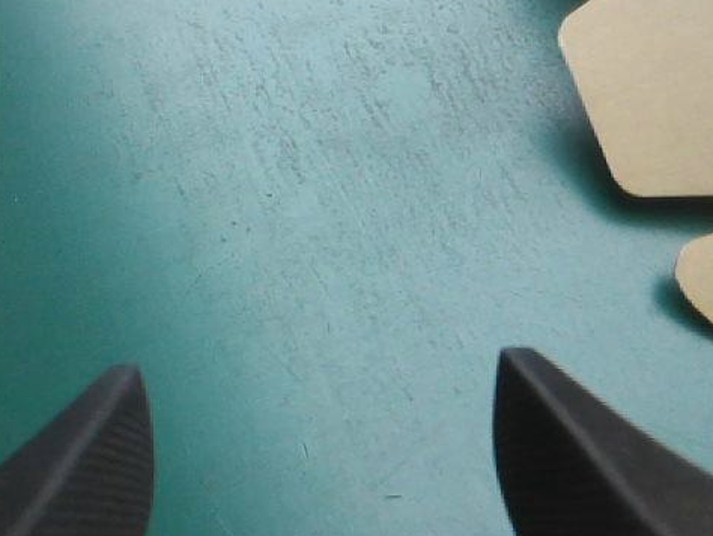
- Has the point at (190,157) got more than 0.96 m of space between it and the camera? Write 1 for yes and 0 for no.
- 0
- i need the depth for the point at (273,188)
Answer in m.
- 0.483 m.
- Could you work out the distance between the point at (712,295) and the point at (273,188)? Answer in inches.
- 10.5 in.
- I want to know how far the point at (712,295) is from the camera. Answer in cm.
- 44.0 cm.
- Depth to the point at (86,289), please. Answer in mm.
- 452 mm.
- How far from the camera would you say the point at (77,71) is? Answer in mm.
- 534 mm.
